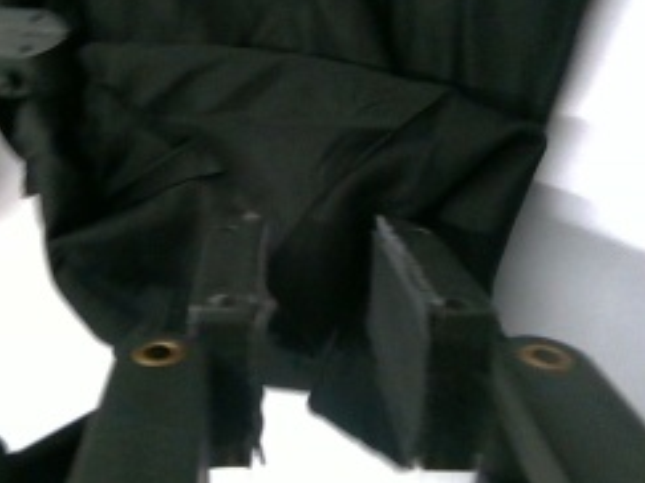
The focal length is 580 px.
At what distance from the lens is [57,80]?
177 millimetres

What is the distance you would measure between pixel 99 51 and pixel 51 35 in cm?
3.2

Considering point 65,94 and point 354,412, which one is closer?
point 354,412

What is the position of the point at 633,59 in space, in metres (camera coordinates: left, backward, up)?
(-0.056, -0.111, 0.033)

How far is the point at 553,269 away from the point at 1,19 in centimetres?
17.4

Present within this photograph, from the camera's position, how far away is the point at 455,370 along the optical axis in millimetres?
74

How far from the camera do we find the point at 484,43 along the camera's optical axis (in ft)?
0.38

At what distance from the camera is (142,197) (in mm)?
184

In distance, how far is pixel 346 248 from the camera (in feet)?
0.40

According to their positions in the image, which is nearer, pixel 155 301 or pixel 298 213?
pixel 298 213

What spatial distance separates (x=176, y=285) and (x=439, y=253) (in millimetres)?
102

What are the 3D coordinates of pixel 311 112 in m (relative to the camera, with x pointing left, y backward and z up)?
(0.003, -0.149, 0.033)

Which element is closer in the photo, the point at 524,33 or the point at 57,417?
the point at 524,33

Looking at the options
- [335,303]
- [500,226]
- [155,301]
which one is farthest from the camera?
[155,301]

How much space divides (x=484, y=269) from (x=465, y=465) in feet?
0.11

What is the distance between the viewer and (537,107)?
10.0cm

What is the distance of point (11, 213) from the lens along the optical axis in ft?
0.83

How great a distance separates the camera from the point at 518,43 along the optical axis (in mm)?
106

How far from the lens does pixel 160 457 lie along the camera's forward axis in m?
0.05

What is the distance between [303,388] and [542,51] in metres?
0.08

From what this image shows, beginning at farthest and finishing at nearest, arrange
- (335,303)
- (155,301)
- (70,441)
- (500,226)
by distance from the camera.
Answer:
(155,301)
(335,303)
(500,226)
(70,441)

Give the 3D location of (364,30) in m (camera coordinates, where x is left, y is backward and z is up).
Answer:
(-0.011, -0.146, 0.054)

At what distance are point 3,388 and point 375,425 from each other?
7.31 inches
